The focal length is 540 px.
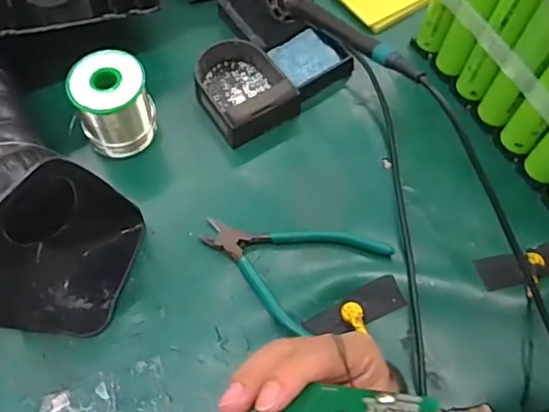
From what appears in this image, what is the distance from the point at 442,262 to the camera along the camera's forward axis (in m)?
0.468

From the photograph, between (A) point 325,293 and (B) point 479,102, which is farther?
(B) point 479,102

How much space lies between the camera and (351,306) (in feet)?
1.438

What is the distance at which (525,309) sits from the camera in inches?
17.30

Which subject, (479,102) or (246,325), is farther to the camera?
(479,102)

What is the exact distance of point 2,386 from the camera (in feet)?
1.312

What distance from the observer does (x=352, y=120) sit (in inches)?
21.04

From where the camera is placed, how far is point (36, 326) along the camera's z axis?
1.381ft

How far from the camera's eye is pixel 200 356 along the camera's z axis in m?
0.421

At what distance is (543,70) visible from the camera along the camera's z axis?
46.4 centimetres

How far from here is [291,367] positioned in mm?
245

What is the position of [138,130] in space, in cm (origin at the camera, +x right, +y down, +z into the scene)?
(-13.0, -7.0, 50.8)

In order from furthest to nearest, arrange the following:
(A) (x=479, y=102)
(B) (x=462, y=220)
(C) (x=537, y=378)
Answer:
(A) (x=479, y=102)
(B) (x=462, y=220)
(C) (x=537, y=378)

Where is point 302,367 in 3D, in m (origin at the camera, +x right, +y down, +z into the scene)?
(0.013, 0.075, 0.247)

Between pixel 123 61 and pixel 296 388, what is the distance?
34.8 centimetres

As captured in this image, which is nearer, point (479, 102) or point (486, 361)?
point (486, 361)

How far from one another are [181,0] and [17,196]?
0.309 m

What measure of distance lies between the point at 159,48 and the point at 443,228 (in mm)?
354

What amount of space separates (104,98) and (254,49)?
0.164 meters

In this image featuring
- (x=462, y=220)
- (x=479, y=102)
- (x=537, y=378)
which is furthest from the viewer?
(x=479, y=102)

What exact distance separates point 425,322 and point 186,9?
41.3cm

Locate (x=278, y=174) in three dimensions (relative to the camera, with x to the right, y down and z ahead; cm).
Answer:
(0.2, -2.9, 52.5)

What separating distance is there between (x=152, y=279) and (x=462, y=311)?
255mm
